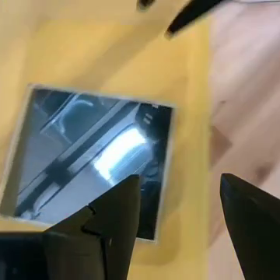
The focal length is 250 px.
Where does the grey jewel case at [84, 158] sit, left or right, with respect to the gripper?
I'd say left.
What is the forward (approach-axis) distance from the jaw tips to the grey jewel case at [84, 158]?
Approximately 11.7 cm.
